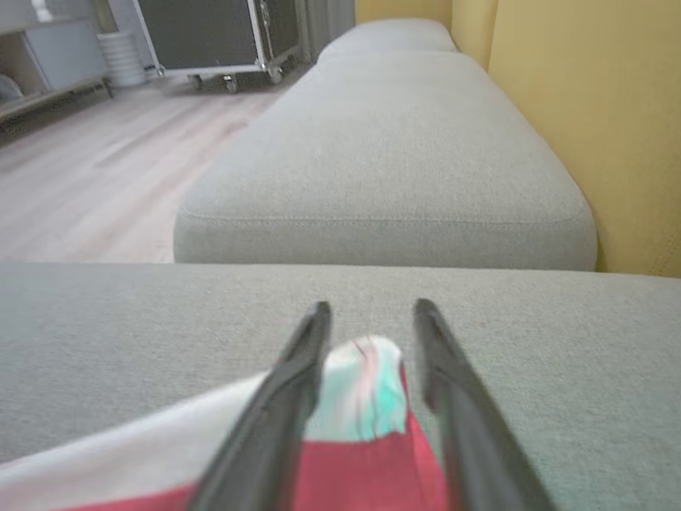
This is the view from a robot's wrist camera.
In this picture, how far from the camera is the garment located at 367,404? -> 174 mm
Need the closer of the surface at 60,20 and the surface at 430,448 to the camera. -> the surface at 430,448
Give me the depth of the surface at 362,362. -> 190 mm
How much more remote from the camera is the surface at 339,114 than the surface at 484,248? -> 235 mm
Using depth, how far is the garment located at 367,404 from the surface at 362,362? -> 24 mm
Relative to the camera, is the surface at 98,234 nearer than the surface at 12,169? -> yes
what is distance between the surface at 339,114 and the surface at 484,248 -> 373 mm
